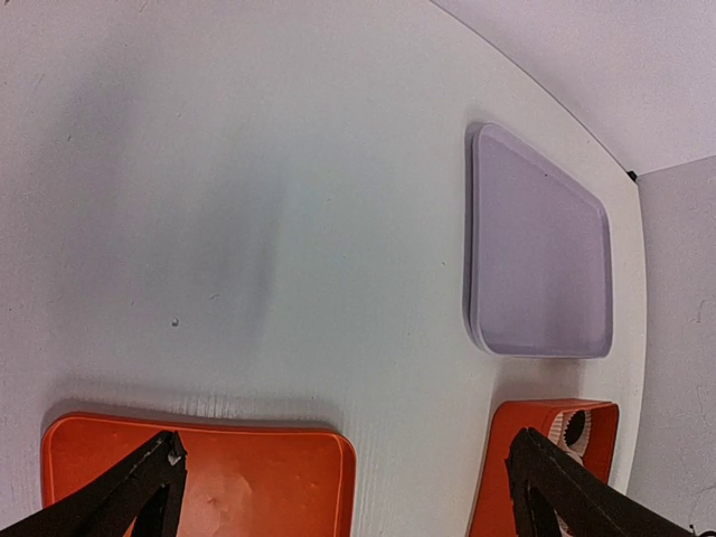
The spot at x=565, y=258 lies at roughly 40 centimeters from the camera.
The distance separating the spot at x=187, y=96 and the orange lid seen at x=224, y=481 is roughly 23 centimeters.
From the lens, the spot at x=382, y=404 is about 25 centimeters away.
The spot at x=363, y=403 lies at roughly 24 centimeters from the camera.
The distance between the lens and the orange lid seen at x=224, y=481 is 19 centimeters.
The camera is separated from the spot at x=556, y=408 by 27 centimeters.
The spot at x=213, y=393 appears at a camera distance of 20 centimeters.
